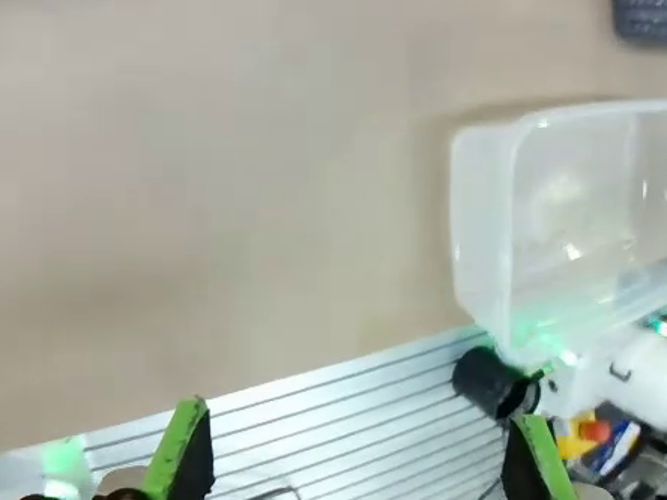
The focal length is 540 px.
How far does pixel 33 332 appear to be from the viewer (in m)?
0.357

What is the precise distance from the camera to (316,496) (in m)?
0.689

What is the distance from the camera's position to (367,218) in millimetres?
448

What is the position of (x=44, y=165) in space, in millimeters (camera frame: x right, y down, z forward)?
(-197, -60, 335)

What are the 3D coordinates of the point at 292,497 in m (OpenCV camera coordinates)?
(-0.055, 0.329, 0.673)

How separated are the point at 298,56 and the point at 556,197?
30.8 centimetres

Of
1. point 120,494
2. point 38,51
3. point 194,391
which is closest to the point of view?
point 120,494

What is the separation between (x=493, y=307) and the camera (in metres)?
0.437

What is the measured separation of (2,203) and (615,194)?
607 millimetres

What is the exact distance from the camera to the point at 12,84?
1.020ft

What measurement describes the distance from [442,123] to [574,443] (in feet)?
2.040

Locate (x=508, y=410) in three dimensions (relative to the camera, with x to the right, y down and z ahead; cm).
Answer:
(23.8, 21.5, 69.1)

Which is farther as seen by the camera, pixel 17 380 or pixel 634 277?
pixel 634 277

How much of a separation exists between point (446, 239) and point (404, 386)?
287 millimetres

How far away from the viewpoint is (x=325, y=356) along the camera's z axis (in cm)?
46.8

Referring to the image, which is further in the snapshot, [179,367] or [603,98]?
[603,98]

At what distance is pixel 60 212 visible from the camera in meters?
0.347

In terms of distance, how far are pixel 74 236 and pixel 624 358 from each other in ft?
2.132

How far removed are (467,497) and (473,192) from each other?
61.2 cm

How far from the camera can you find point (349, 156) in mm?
427

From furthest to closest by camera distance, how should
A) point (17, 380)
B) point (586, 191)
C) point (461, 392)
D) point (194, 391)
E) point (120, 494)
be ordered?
point (461, 392), point (586, 191), point (194, 391), point (17, 380), point (120, 494)

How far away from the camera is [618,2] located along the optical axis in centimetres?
48.6

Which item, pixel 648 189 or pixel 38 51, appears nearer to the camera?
pixel 38 51
